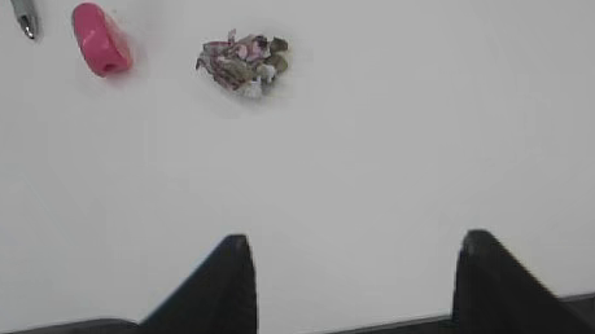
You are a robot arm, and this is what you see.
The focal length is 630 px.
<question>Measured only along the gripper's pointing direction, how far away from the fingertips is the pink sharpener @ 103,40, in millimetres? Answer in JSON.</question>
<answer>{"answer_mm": 251}</answer>
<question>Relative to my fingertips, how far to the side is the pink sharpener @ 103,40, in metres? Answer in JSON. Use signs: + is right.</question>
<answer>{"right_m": -0.14}</answer>
